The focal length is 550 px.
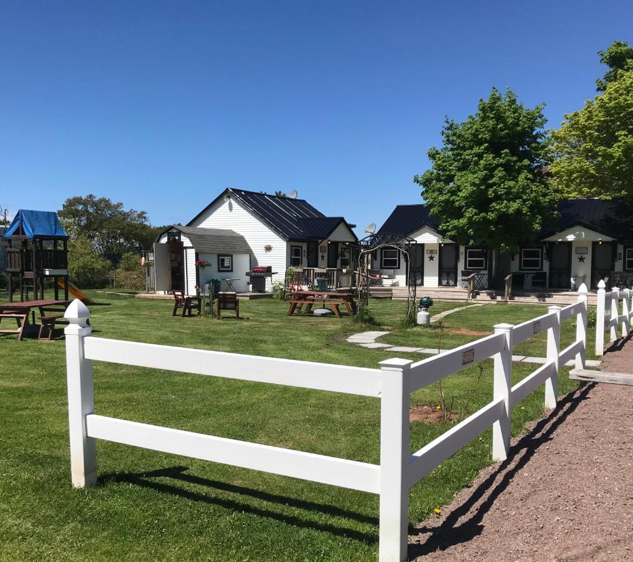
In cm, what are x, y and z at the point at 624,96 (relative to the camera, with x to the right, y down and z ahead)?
(1486, -890, 2631)

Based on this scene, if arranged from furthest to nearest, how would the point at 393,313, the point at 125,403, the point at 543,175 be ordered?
the point at 543,175 > the point at 393,313 > the point at 125,403

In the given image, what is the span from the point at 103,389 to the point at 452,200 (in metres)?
21.7

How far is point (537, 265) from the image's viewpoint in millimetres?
28672

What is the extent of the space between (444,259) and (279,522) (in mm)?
28126

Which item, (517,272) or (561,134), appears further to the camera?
(561,134)

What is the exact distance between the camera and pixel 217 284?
2159 cm

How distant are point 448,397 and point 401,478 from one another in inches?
166

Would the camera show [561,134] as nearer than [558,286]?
No

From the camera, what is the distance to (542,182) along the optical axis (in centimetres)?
2659

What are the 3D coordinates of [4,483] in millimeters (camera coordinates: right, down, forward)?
(-2242, 1449, 3916)

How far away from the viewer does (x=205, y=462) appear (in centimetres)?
464

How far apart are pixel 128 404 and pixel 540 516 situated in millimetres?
4653

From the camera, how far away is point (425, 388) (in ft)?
24.3

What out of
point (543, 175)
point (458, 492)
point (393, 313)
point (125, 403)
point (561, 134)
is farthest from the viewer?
point (561, 134)

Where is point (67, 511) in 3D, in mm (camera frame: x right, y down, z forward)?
(-1614, 1496, 3539)

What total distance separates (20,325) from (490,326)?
11.9 m

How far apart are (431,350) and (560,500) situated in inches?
261

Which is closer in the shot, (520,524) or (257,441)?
(520,524)

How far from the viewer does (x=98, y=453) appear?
4.67 m

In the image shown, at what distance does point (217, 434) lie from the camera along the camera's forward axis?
208 inches

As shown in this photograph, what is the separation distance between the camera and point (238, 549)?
10.3ft

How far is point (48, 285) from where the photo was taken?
1086 inches
